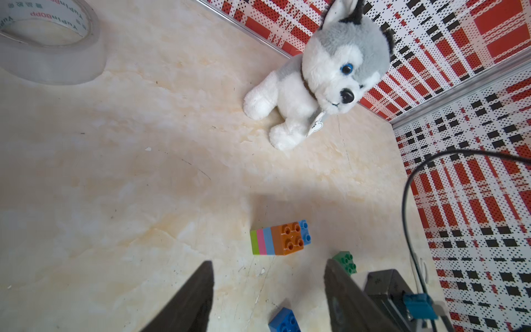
To narrow the gap between the tape roll seen at (72, 64) and the husky plush seen at (323, 80) by nudging only the husky plush seen at (323, 80), which side of the husky plush seen at (323, 80) do you touch, left or right, in the camera's view?
=> right
Which would survive longer if the image were gradually cropped from the left: the husky plush seen at (323, 80) or the tape roll seen at (72, 64)?
=> the husky plush
